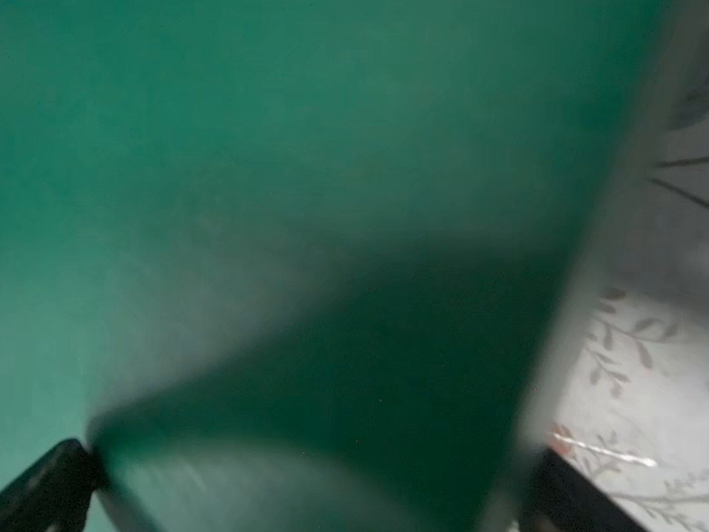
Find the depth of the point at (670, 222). 12.6 cm
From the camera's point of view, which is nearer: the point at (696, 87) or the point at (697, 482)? The point at (696, 87)
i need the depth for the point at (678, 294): 12.9 cm
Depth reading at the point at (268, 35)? 4.5 cm
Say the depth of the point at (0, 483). 12.9 cm
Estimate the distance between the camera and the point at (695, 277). 12.6 cm
